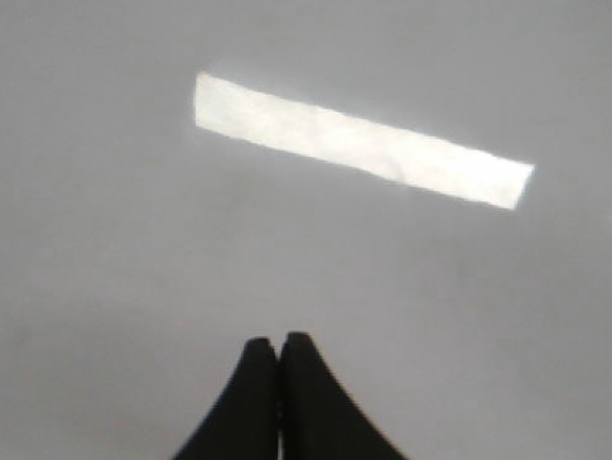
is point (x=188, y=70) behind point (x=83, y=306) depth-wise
Yep.
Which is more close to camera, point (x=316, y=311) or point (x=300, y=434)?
Point (x=300, y=434).
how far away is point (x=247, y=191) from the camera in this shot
21.3 cm.
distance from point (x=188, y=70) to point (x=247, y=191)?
5.3 cm.
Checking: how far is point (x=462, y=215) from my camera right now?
22.2 cm.
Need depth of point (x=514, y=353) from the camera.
20.6 cm.
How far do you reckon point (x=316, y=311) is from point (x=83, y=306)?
7.4 cm.
